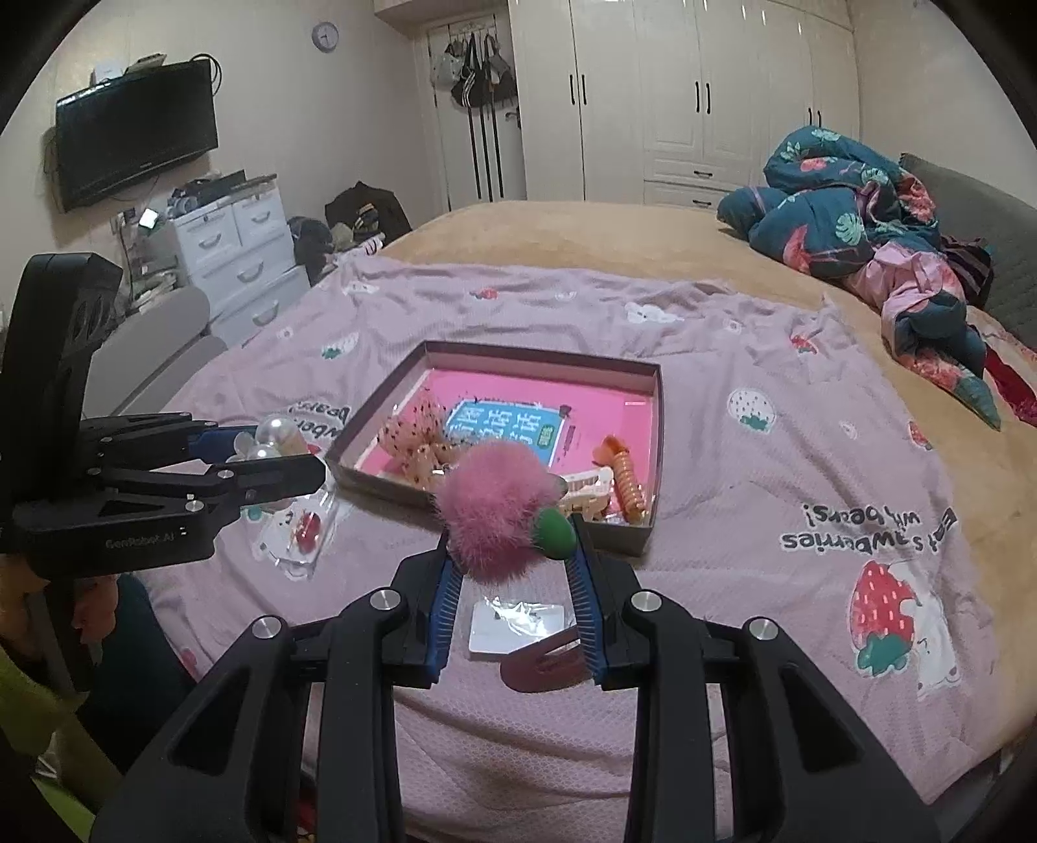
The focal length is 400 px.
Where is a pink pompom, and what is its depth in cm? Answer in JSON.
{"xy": [491, 498], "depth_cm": 9.9}
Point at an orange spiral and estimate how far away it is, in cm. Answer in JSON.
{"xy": [614, 454], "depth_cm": 36.0}
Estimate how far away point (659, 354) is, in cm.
50.2
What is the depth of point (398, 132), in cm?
237.2
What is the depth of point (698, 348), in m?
0.510
